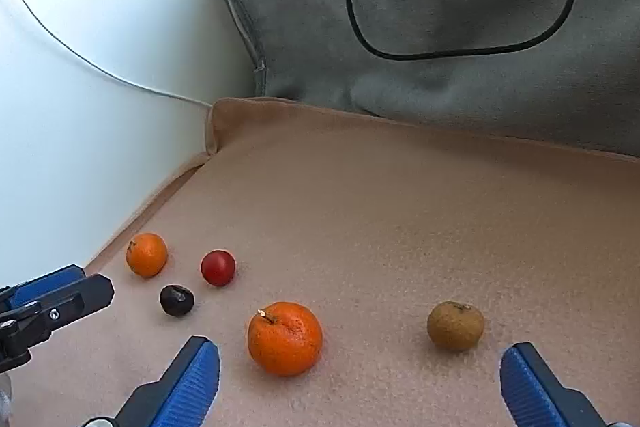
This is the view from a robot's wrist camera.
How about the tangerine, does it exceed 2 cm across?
yes

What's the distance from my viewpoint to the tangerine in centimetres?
It's roughly 20.9 cm from the lens.

